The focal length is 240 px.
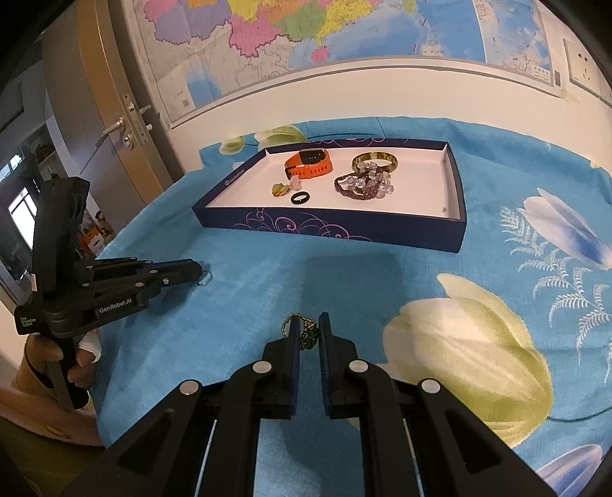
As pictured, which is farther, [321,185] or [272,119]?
[272,119]

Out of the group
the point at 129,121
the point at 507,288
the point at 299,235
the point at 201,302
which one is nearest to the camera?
the point at 507,288

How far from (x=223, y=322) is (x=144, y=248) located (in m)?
0.24

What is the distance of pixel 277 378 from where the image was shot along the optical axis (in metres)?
0.07

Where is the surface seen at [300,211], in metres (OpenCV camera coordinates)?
(-0.006, -0.045, 0.198)

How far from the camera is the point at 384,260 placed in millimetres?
173

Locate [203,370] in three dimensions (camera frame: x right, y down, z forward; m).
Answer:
(-0.074, 0.075, 0.143)

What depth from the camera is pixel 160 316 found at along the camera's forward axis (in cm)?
19.0

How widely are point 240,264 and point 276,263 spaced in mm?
37

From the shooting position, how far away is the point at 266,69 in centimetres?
33.1

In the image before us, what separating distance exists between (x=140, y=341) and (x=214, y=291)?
93mm

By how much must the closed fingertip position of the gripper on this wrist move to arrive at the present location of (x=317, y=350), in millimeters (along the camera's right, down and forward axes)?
(5, 17, 8)

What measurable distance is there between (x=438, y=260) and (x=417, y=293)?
0.120 ft

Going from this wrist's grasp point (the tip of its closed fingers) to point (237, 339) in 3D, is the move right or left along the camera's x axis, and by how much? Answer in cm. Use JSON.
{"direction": "left", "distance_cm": 5.1}

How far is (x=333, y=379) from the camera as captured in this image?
7.1 centimetres

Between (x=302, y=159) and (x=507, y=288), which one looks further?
(x=302, y=159)

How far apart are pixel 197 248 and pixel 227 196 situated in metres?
0.10

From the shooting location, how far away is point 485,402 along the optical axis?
0.267 ft

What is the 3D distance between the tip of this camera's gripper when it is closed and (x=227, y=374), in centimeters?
6.6

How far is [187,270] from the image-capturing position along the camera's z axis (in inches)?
7.49

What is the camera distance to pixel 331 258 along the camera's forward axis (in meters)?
0.19

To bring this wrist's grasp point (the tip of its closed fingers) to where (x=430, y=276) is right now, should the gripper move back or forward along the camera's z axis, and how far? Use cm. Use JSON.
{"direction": "forward", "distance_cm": 2.2}

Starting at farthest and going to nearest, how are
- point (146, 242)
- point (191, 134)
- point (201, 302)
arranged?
point (191, 134) > point (146, 242) > point (201, 302)

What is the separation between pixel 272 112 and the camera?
0.41 meters

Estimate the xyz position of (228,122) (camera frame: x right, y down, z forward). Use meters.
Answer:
(-0.188, -0.337, 0.462)

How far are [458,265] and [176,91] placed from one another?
2.333 ft

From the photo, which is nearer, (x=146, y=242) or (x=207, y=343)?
(x=207, y=343)
